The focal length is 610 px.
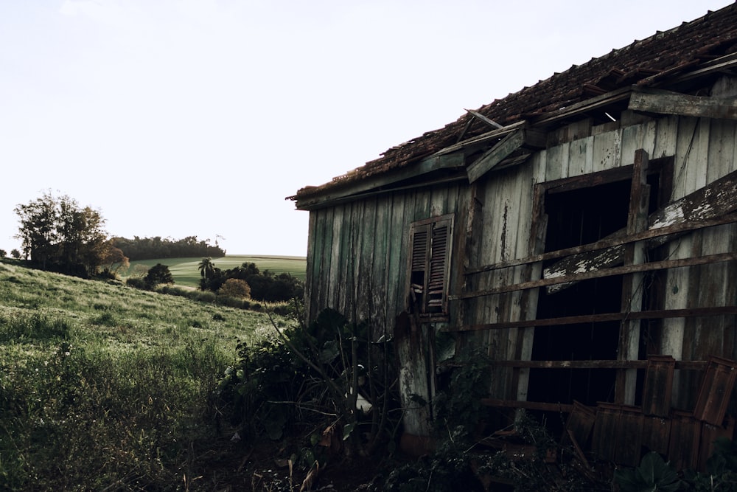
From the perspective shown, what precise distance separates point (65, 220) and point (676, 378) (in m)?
52.1

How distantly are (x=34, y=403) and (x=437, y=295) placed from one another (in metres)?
4.94

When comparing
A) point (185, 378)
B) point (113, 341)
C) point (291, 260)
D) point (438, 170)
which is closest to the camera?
point (438, 170)

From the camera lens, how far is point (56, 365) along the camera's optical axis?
308 inches

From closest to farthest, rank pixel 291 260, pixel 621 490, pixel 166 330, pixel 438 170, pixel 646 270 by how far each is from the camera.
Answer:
pixel 621 490
pixel 646 270
pixel 438 170
pixel 166 330
pixel 291 260

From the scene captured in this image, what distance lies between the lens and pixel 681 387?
4336 millimetres

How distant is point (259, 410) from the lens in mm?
7297

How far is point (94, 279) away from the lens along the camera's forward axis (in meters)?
40.9

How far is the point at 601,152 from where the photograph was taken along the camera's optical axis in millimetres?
5293

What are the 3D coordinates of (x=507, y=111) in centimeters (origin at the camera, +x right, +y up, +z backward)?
(173, 168, -761)

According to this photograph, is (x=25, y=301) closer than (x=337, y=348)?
No

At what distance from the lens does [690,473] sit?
3684mm

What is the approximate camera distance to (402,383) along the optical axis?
20.3 feet

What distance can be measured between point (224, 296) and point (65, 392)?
2750 centimetres

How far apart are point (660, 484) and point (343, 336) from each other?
4.52m

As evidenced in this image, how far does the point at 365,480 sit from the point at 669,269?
3190 millimetres

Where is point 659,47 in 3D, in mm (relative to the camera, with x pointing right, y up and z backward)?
(3121, 2123, -6527)

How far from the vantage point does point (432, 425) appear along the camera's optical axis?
570 centimetres

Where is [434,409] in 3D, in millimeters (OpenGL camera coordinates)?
(612, -1511, -5656)

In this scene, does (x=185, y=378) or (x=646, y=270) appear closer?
(x=646, y=270)

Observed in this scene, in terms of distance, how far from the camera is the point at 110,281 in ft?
128

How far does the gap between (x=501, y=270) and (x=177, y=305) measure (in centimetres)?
2397
